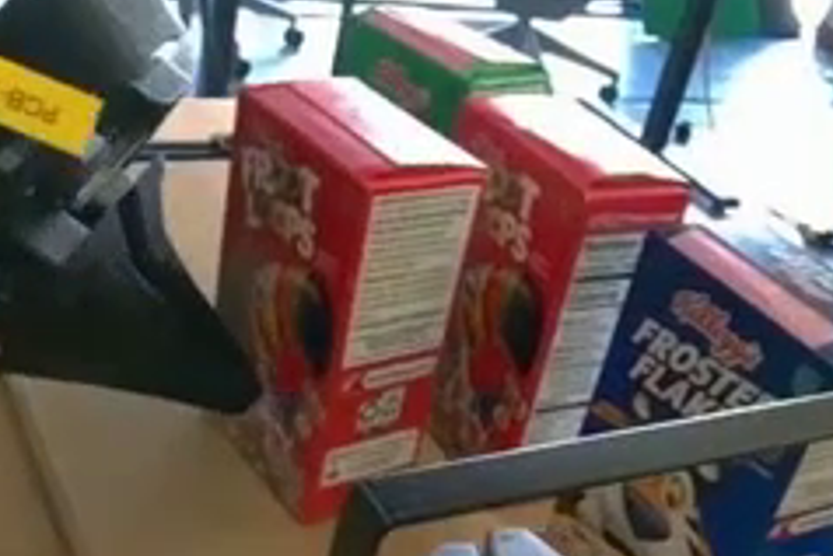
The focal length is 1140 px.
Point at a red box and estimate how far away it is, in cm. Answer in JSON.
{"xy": [355, 187], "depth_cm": 30.5}
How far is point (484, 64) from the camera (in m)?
0.394
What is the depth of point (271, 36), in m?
3.449
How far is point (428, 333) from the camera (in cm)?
33.7
